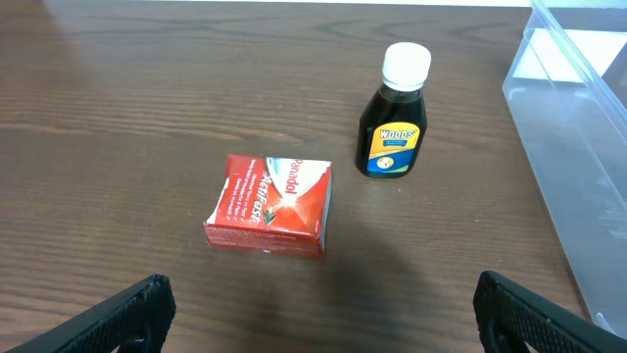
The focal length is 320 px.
Confirm or deny: the bottle is wider than 1 inch.
A: No B: Yes
B: Yes
How wide is the red carton, so I know how far to open the claw?
A: 3.1 inches B: 1.6 inches C: 10.9 inches D: 5.8 inches
A: 3.1 inches
Estimate depth: the red carton.
A: 4.7 inches B: 28.5 inches C: 15.7 inches D: 8.6 inches
D: 8.6 inches
What's the range from the camera to the bottle?
A: 9.2 inches B: 4.8 inches
A: 9.2 inches
Compute the norm of the vector from the bottle @ <393, 123> to the red carton @ <268, 217>.
A: 11.0 inches B: 4.4 inches C: 7.0 inches
B: 4.4 inches
